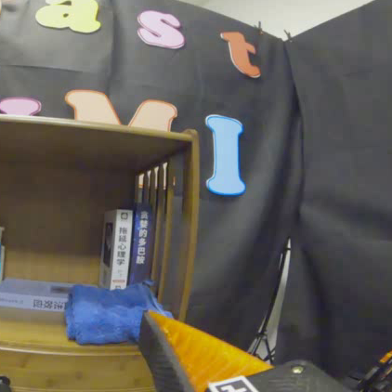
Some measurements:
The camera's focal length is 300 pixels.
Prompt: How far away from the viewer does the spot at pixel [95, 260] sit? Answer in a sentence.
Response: The range from the camera to the spot at pixel [95, 260] is 71.9cm.

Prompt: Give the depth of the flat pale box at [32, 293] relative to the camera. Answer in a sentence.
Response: In camera coordinates, the flat pale box at [32, 293] has a depth of 51.2cm.

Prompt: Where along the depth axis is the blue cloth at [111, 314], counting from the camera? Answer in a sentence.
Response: The camera depth at the blue cloth at [111, 314] is 41.6cm.

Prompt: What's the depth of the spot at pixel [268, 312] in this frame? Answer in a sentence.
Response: The spot at pixel [268, 312] has a depth from the camera of 114.7cm.

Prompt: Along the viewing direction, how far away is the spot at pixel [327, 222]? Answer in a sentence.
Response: The spot at pixel [327, 222] sits 106.8cm from the camera.

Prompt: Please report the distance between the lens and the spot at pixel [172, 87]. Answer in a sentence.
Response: The z-distance from the camera to the spot at pixel [172, 87] is 99.8cm.

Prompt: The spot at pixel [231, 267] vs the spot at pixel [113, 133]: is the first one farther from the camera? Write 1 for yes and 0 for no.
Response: 1

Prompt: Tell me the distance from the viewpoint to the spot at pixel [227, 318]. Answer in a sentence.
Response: The camera sees the spot at pixel [227, 318] at a depth of 101.9cm.

